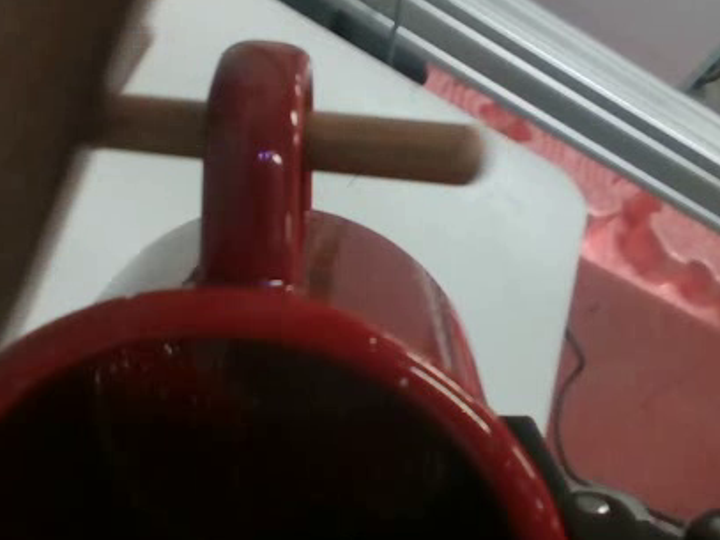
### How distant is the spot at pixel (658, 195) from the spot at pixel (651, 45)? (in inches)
~7.5 in

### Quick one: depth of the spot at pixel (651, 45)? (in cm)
~102.3 cm

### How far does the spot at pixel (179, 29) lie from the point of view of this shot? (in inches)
~22.9 in

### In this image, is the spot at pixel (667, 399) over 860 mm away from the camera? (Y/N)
Y

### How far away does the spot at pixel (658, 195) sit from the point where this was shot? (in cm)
~90.7 cm

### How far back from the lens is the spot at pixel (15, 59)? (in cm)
~15.0 cm

